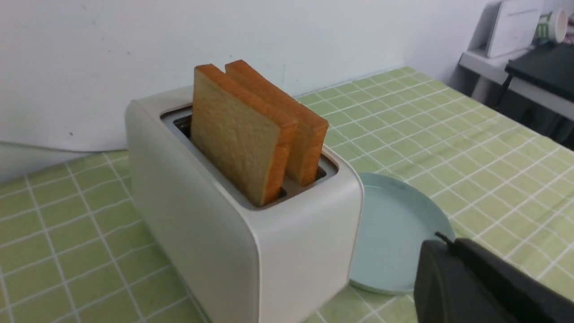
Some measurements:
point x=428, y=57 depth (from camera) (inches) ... 37.9
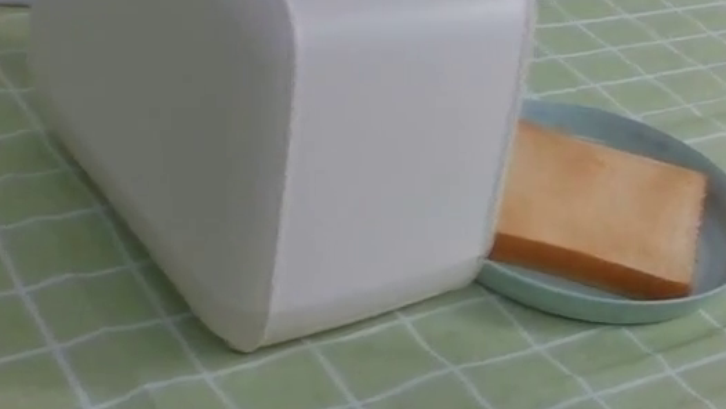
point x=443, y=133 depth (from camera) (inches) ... 19.4
